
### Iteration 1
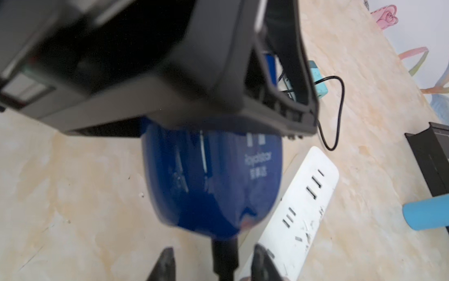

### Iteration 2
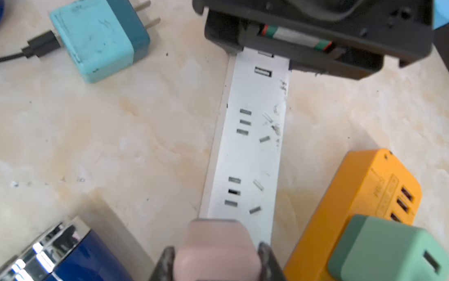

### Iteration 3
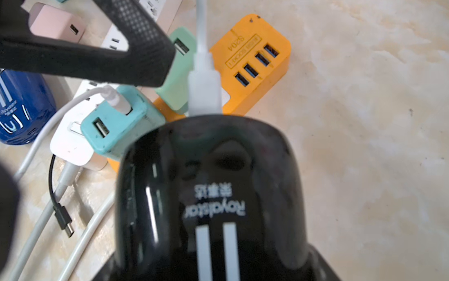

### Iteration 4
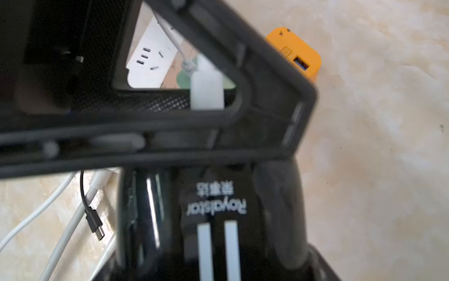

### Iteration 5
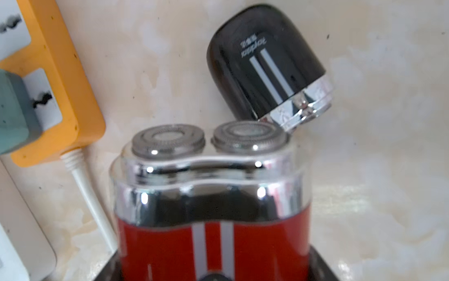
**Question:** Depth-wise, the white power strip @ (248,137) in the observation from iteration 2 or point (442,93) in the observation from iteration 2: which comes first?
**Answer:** The white power strip @ (248,137) in the observation from iteration 2.

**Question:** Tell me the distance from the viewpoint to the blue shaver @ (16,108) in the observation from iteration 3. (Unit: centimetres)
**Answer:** 22.3 cm.

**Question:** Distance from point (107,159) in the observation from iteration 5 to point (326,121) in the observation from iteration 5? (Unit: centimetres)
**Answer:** 15.1 cm.

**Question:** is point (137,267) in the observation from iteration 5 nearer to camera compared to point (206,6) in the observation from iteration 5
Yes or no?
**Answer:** Yes.

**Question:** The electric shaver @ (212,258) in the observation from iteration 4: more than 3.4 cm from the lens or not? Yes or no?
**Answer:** Yes.

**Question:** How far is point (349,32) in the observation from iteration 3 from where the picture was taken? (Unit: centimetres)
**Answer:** 23.8 cm.

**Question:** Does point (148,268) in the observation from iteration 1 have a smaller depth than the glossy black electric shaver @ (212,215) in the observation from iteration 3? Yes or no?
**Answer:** No.

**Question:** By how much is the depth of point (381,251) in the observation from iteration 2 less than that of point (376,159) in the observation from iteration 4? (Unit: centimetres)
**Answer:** 6.5 cm.

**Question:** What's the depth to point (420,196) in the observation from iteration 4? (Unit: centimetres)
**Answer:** 21.1 cm.

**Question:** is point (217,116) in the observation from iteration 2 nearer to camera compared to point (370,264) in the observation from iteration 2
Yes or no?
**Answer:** No.

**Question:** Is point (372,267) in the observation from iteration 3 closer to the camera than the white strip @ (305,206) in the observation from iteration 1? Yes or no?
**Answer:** Yes.

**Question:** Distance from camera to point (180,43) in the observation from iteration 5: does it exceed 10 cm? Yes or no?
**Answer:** Yes.

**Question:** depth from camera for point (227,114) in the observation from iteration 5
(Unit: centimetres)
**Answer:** 18.5 cm.

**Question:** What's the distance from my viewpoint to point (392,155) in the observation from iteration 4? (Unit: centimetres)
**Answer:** 22.0 cm.

